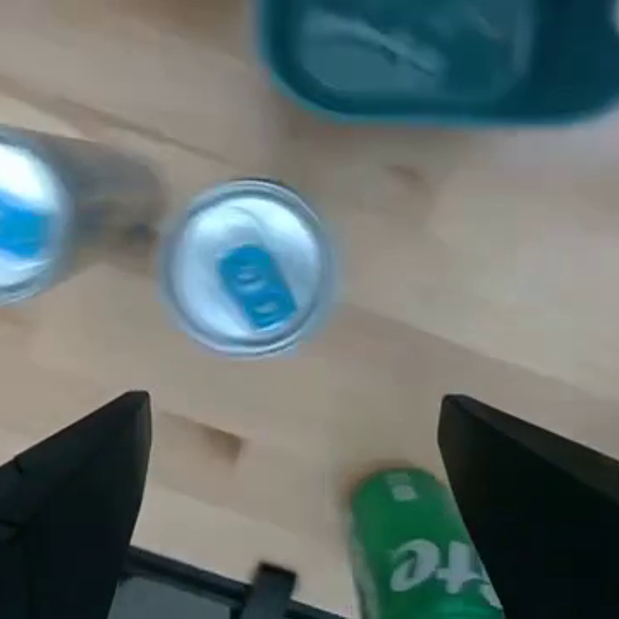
(1) The green can at (420, 575) never gets reached by a sideways scan starting at the image centre if the scan goes which way, left or right?
Solution: left
(2) With the least rotation, the arm should get the teal tray at (458, 62) off the edge of the image. Should the camera yaw left or right?
Solution: left
